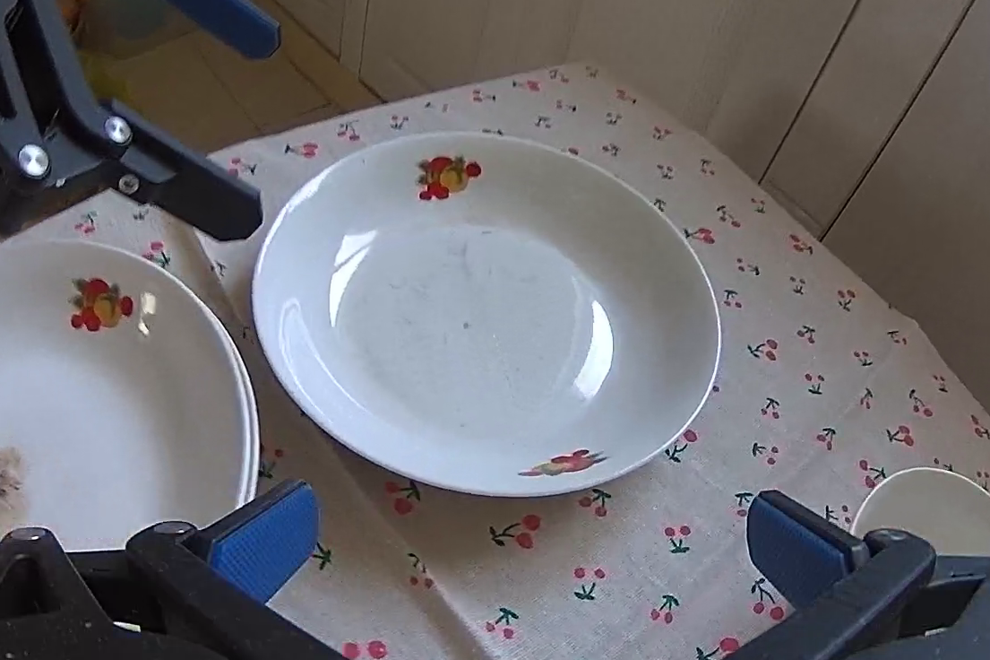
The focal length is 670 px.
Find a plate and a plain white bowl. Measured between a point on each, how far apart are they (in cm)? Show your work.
Plate: pixel (485, 313), depth ≈ 28.3 cm
Plain white bowl: pixel (942, 507), depth ≈ 21.6 cm
Gap across the image ≈ 19.3 cm
Depth gap = 28.3 − 21.6 = 6.7 cm
Straight-line distance = √(gap across the image² + depth gap²) = √(19.3² + 6.7²) = 20.4 cm
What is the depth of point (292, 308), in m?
0.238
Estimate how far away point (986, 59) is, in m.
0.419
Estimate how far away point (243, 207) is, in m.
0.159
